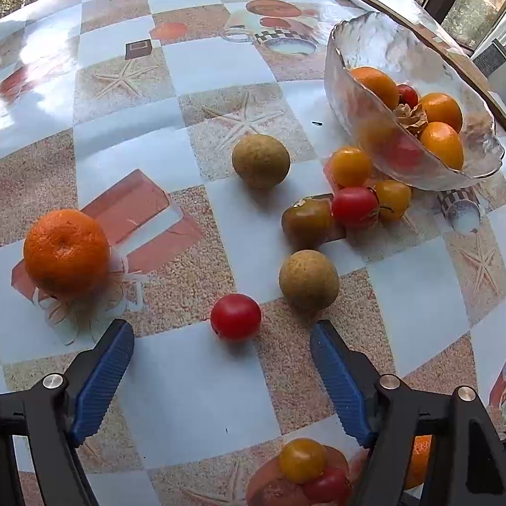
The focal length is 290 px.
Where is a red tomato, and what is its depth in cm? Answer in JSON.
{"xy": [235, 316], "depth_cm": 10.8}
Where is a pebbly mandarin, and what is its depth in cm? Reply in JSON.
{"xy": [67, 250], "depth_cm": 9.8}
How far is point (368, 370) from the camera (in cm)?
7.7
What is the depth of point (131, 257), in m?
0.129
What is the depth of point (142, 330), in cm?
12.0
